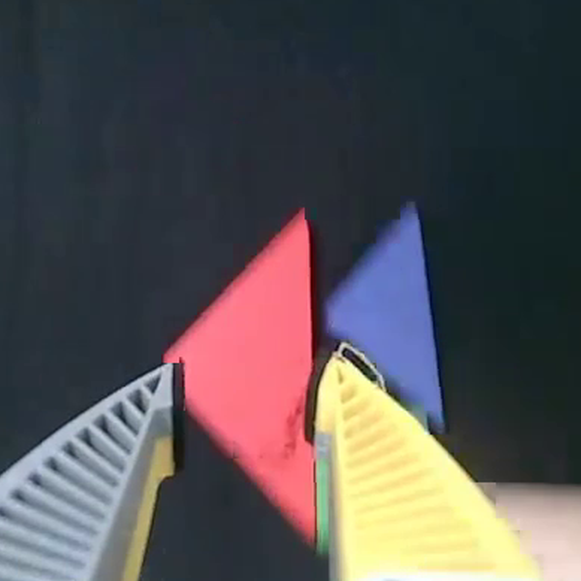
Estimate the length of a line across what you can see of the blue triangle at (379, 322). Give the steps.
Physical span ≈ 3.3 cm
Opposite edges: (327, 329), (432, 315)
Span in the image = √((432 − 327)² + (329 − 315)²) = 106 px
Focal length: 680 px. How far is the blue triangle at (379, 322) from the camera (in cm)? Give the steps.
Distance from the camera = focal length × physical span / span in the image = 680 × 3.3 / 106 = 21.2 cm
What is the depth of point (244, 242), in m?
0.226
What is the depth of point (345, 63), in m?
0.234
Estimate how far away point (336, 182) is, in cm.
22.7
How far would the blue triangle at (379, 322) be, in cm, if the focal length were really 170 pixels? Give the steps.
Distance from the camera = focal length × physical span / span in the image = 170 × 3.3 / 106 = 5.3 cm
